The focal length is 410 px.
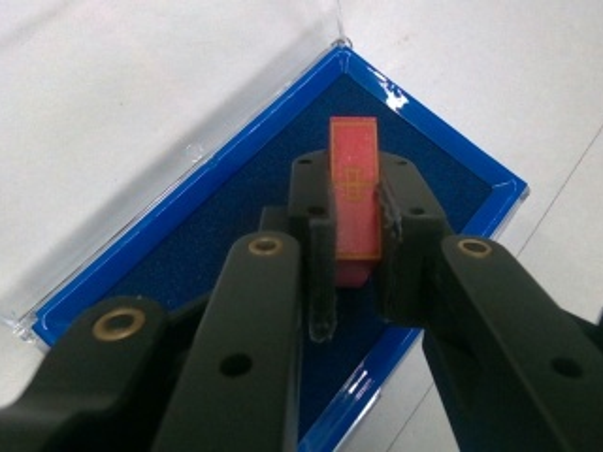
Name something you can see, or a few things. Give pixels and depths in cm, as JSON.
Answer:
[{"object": "red chip", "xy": [355, 193], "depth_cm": 10.2}, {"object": "blue case", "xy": [202, 245], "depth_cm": 12.2}]

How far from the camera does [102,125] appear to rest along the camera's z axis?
0.15 metres

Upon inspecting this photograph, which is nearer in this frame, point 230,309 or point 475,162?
point 230,309

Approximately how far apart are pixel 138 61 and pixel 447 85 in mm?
122

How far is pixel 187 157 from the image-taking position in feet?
0.48

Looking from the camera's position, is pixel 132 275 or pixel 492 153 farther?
pixel 492 153

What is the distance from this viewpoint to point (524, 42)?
175 mm

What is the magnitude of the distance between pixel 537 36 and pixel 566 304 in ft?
0.39

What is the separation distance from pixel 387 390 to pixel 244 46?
0.454ft

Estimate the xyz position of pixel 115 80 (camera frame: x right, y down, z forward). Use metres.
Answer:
(-0.069, -0.055, 0.156)

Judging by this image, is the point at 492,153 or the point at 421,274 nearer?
the point at 421,274

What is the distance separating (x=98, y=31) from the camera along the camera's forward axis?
0.16 m

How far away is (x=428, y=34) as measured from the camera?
0.17 m

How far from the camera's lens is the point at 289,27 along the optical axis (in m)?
0.17

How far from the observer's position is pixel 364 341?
0.11 metres

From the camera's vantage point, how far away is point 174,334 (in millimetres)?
69

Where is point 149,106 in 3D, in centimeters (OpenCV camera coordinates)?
(-5.6, -4.4, 15.3)

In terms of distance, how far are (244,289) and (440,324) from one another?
0.04m
